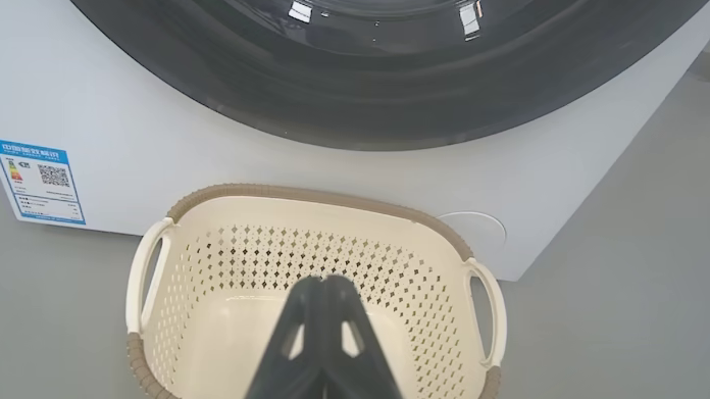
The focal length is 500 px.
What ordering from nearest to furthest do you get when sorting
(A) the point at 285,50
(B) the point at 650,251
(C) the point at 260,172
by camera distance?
(A) the point at 285,50 < (C) the point at 260,172 < (B) the point at 650,251

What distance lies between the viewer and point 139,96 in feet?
1.297

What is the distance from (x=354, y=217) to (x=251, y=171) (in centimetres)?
10.8

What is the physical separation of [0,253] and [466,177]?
478mm

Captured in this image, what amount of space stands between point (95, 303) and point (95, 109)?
0.200m

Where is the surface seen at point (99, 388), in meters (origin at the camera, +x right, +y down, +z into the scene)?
(-0.226, 0.168, 0.428)

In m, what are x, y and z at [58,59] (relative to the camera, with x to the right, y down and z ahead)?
(-0.226, -0.107, 0.368)

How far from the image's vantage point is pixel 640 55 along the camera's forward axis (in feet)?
1.134

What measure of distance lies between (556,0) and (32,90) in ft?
1.310

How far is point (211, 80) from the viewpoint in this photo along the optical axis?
352 mm

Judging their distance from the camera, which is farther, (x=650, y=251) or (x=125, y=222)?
(x=650, y=251)

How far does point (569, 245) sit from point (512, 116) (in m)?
0.390

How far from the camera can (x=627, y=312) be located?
630 millimetres

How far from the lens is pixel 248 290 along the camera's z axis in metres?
0.525

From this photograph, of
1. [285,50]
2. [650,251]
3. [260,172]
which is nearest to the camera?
[285,50]

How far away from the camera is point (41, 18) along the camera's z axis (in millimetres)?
343

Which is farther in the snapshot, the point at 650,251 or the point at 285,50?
the point at 650,251

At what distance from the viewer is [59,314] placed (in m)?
0.465

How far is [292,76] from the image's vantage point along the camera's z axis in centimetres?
35.4

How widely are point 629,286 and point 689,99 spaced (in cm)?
69.6

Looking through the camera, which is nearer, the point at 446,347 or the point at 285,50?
the point at 285,50

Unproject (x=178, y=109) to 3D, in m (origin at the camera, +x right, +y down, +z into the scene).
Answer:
(-0.146, -0.074, 0.406)

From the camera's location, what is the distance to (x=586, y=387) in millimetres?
541
